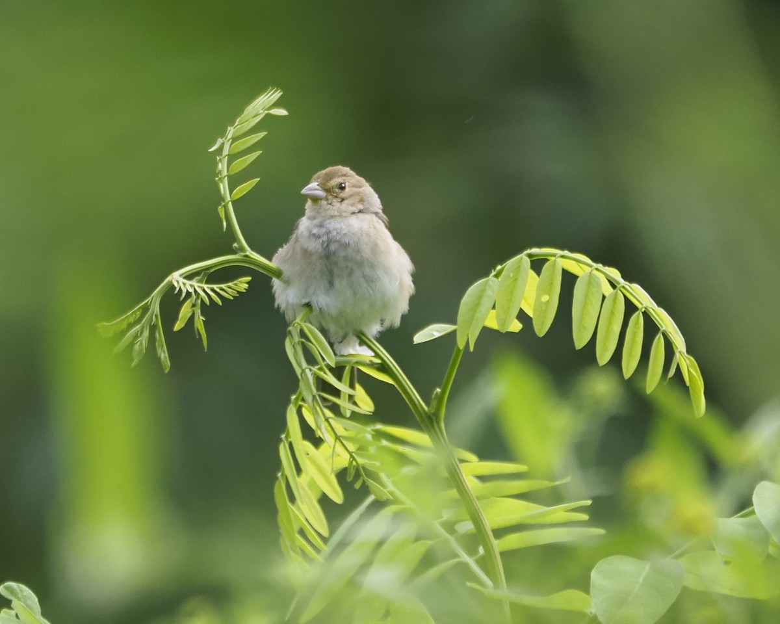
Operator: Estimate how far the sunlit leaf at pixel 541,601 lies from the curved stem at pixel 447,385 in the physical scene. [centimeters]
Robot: A straight line from the curved stem at pixel 447,385 to the sunlit leaf at pixel 541,601 would be 13.4cm long.
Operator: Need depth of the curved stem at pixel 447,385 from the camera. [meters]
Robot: The z-distance from the camera to the curved stem at pixel 447,385 is 0.779m.
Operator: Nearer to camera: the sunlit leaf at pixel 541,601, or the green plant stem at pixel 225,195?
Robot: Weighing the sunlit leaf at pixel 541,601 against the green plant stem at pixel 225,195 for camera distance, the nearer is the sunlit leaf.
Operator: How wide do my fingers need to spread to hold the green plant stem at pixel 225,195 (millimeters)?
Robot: The green plant stem at pixel 225,195 has a width of 3mm.
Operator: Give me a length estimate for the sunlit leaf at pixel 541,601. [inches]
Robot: Based on the photo, the length of the sunlit leaf at pixel 541,601 is estimated at 2.1in.
